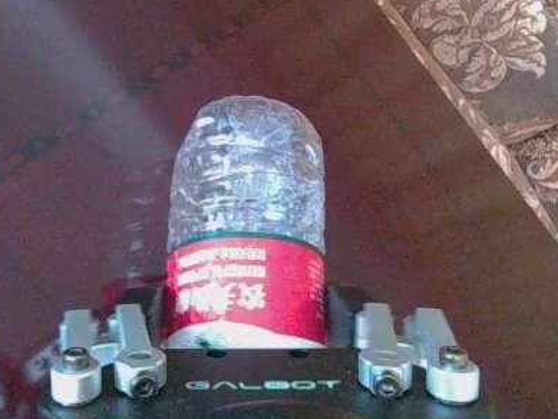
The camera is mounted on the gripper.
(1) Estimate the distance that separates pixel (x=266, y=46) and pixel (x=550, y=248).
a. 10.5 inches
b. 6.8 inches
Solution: a
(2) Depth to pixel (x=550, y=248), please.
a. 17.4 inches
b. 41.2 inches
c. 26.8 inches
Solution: a
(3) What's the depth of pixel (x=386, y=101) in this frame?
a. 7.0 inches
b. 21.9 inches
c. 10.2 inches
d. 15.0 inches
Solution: d
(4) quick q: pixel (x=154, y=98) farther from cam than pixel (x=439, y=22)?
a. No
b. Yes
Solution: a
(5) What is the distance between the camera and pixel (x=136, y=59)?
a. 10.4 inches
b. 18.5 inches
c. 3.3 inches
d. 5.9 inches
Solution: a
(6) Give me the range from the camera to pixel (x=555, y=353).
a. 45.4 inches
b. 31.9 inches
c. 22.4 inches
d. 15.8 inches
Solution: d
